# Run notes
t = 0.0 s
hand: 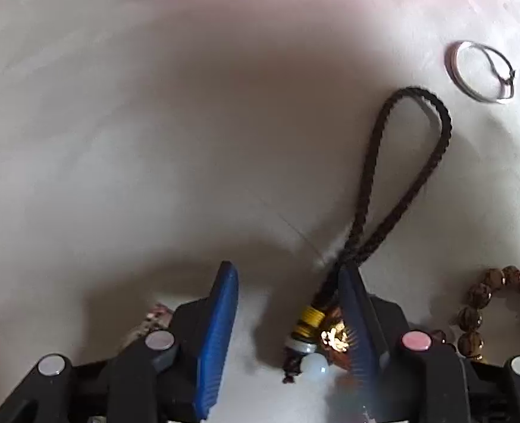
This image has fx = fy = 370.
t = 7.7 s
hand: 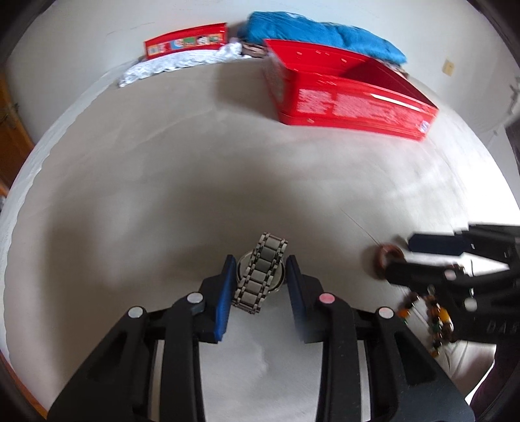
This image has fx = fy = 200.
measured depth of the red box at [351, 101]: 18 cm
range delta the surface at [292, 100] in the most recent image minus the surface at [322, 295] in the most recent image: 11 cm
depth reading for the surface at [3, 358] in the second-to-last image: 11 cm
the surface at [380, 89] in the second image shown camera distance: 17 cm
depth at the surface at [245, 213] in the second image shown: 15 cm
